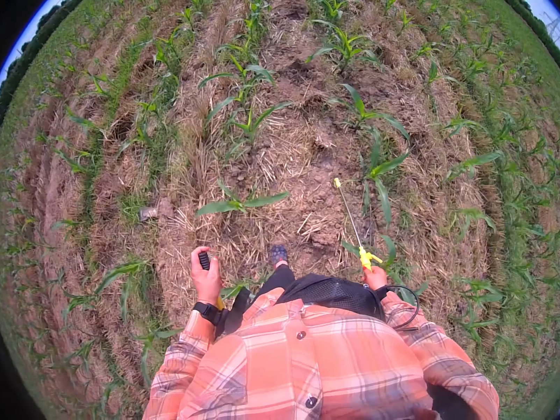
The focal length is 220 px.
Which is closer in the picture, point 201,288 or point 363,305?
point 363,305

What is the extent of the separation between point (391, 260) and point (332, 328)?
88.5cm

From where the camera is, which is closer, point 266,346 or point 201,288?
point 266,346

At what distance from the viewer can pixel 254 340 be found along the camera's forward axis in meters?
0.223

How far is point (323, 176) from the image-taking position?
1238 millimetres

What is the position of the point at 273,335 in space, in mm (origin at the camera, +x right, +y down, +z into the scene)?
(-10, 151, 228)

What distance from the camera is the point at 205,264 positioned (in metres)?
0.452

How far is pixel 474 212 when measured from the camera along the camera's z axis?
3.240 ft

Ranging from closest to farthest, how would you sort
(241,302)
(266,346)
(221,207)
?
(266,346), (241,302), (221,207)

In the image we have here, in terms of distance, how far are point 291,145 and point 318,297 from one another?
1117mm

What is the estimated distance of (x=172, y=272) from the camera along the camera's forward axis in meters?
1.204

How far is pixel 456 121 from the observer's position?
104.6cm

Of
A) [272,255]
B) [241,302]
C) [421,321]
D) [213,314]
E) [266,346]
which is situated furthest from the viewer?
[272,255]

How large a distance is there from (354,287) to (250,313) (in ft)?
0.767

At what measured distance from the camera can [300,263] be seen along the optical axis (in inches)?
46.96

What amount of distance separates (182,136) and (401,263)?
1.660 m

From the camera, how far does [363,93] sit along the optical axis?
140.4 centimetres

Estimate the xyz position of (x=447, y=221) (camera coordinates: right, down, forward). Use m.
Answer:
(1.178, 0.076, 1.179)

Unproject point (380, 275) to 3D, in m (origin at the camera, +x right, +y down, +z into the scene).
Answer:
(0.282, 0.187, 0.543)

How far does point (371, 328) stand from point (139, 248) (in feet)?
5.003

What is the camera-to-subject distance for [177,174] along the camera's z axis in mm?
1265

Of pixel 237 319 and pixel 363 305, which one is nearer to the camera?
pixel 363 305

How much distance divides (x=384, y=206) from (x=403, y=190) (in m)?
0.371
